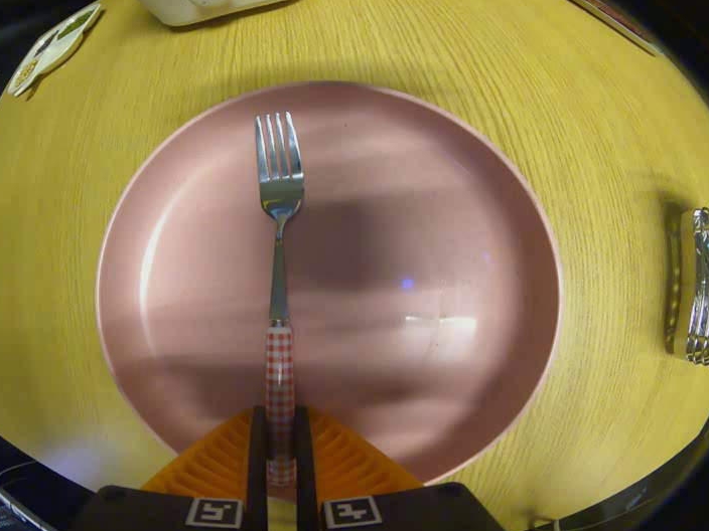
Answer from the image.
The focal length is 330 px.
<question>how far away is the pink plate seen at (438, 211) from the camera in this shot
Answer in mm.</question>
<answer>138 millimetres</answer>
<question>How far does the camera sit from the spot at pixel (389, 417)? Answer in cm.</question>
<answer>12.8 centimetres</answer>
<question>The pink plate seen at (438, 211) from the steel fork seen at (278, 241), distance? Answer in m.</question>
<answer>0.071 metres</answer>
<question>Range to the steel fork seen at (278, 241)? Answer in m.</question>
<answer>0.140 metres</answer>
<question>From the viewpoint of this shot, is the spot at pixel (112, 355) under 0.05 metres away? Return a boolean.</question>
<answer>false</answer>
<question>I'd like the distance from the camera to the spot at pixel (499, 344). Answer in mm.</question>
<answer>128 millimetres</answer>
